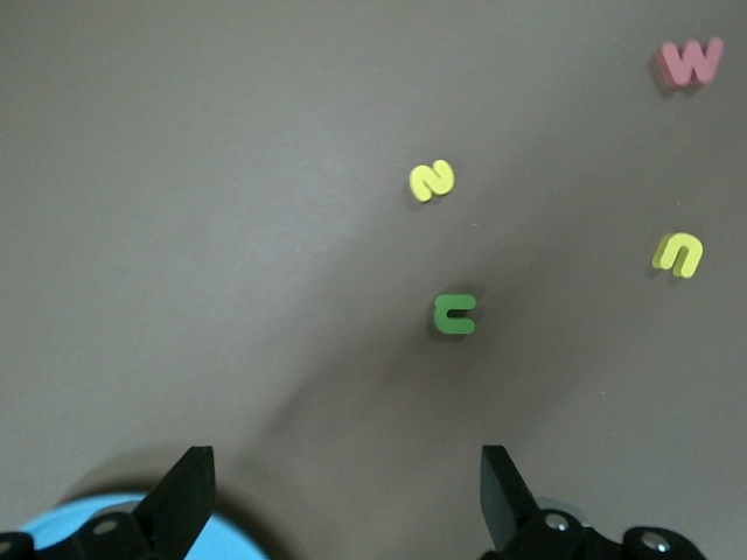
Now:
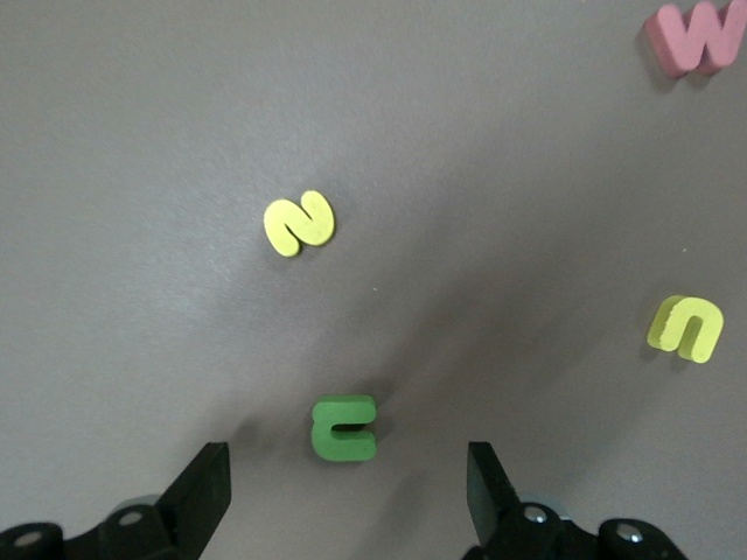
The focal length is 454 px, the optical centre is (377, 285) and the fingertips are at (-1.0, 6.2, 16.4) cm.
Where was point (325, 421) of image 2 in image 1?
[443, 307]
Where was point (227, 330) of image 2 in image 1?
[379, 249]
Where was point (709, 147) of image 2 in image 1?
[695, 135]
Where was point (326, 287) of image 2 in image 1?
[444, 222]
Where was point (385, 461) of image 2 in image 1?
[480, 335]
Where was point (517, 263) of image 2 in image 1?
[566, 210]
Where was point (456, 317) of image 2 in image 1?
[526, 245]
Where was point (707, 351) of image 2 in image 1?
[692, 269]
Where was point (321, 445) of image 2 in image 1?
[440, 322]
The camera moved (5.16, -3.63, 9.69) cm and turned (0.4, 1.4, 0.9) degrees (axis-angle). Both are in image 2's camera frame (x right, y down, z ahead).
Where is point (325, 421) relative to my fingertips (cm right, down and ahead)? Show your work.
Same point in image 1: (443, 307)
Lens distortion: small
Without the rotation = (443, 307) rotated by (-0.4, -1.4, -0.9) degrees = (432, 309)
Shift in y = 309 - 421 = -112 px
Pixels from centre = 309 - 285 = 24 px
Depth = (focal length * move down - pixels from centre * move ahead) / shift = (454 * (-3.63) - 24 * 9.69) / (-112) = (-1648.02 - 232.56) / (-112) = -1880.58 / (-112) = 16.8 cm
Right of the camera = (x - centre x) * depth / focal length = (325 - 377) * 16.8 / 454 = -1.9 cm
Down from the camera = (y - centre y) * depth / focal length = (421 - 285) * 16.8 / 454 = 5.0 cm
From the fingertips = (right, down, depth) - fingertips = (-1.9, 5.0, 16.8) - (-1.0, 6.2, 16.4) = (-0.9, -1.2, 0.4) cm
Between the fingers? maybe
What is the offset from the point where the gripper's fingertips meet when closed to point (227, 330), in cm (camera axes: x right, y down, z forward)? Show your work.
Same point in image 1: (379, 249)
Lens distortion: small
Without the rotation = (379, 249) rotated by (-0.4, -1.4, -0.9) degrees = (367, 252)
Shift in x = 367 - 227 = 140 px
Pixels from centre = 367 - 377 = -10 px
Depth = (focal length * move right - pixels from centre * move ahead) / shift = (454 * 5.16 - (-10) * 9.69) / 140 = (2342.64 - (-96.9)) / 140 = 2439.54 / 140 = 17.4 cm
Right of the camera = (x - centre x) * depth / focal length = (227 - 377) * 17.4 / 454 = -5.7 cm
Down from the camera = (y - centre y) * depth / focal length = (330 - 285) * 17.4 / 454 = 1.7 cm
From the fingertips = (right, down, depth) - fingertips = (-5.7, 1.7, 17.4) - (-1.0, 6.2, 16.4) = (-4.7, -4.5, 1.0) cm
Between the fingers? no
